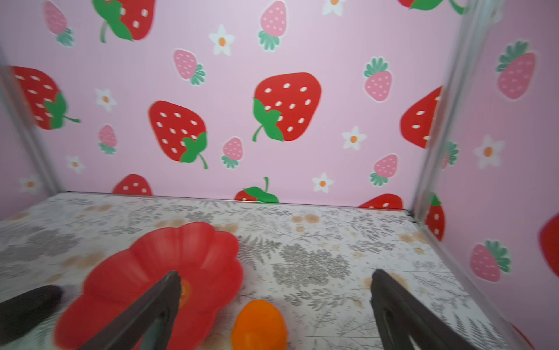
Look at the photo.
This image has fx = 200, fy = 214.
Query: Image-space vertical direction needed to move the red scalloped fruit bowl at (191, 249) onto the orange at (261, 330): up or down?
Result: down
Query: is the orange at (261, 330) closer to the camera than the red scalloped fruit bowl at (191, 249) or farther? one word please
Result: closer
Query: Would the red scalloped fruit bowl at (191, 249) need to be nudged right or left to be horizontally centred in the image?
Result: right
Query: If the gripper wants to line up with the orange at (261, 330), which way should it move laterally?
Result: left
